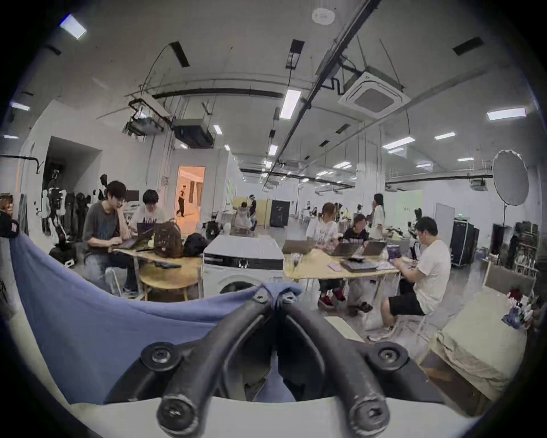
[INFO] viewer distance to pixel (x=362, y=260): 1.36m
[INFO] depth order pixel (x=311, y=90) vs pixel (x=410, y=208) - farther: Pixel (x=410, y=208)
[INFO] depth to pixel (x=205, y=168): 5.51m
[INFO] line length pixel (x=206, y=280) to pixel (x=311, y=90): 4.12m
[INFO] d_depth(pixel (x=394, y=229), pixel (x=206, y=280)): 2.04m
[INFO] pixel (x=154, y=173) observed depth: 4.54m
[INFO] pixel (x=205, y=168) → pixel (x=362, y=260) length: 5.80m
